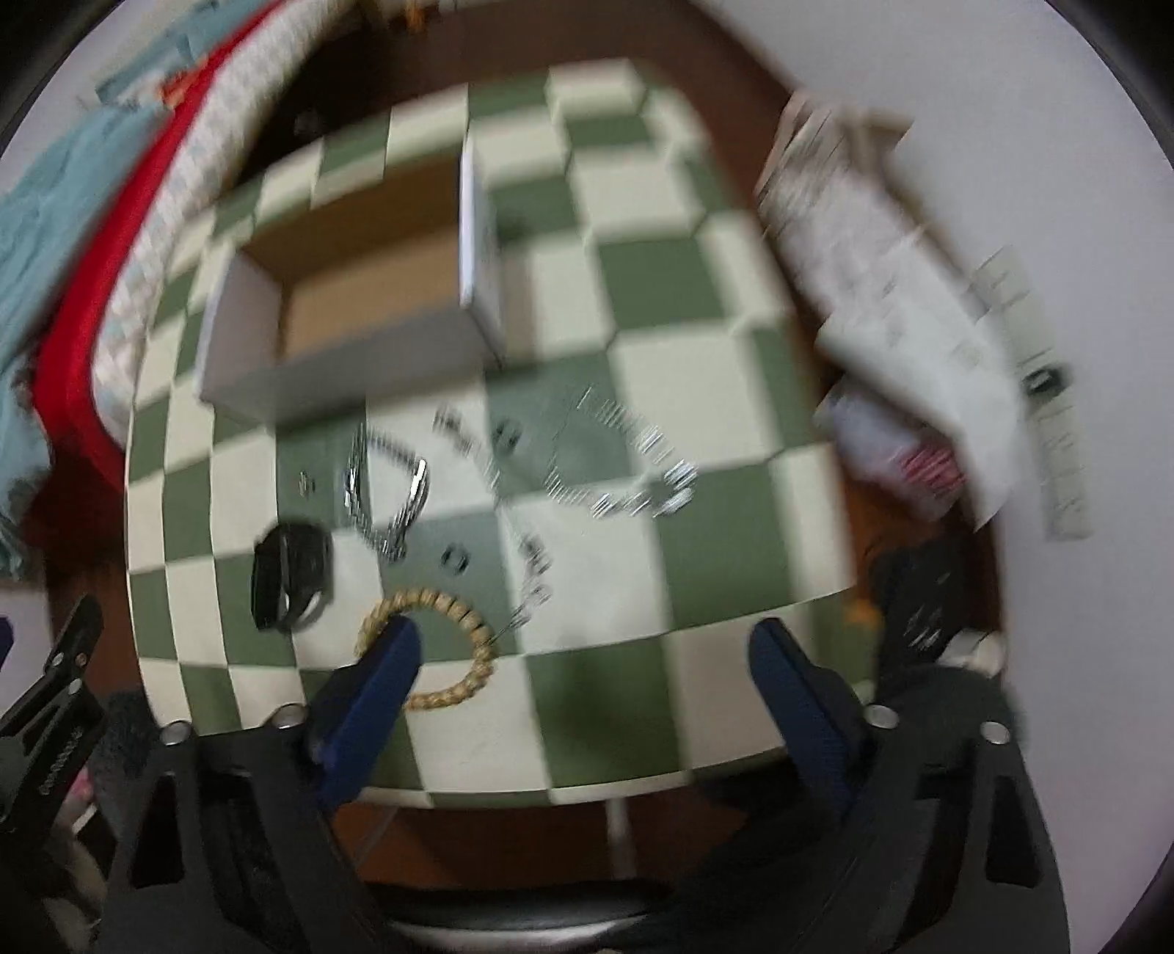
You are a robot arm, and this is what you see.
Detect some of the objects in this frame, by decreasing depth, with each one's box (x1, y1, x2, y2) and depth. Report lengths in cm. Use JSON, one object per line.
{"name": "white plastic bag", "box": [814, 382, 964, 520], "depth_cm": 55.6}
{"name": "white cardboard box", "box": [195, 147, 503, 424], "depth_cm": 25.6}
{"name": "silver necklace", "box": [434, 406, 551, 641], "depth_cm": 24.2}
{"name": "silver chain bracelet", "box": [343, 422, 430, 562], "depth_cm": 23.6}
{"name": "silver necklace", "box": [544, 387, 698, 519], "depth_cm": 22.9}
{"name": "gold beaded bracelet", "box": [356, 588, 494, 710], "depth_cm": 22.2}
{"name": "black watch", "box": [252, 522, 331, 635], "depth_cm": 21.0}

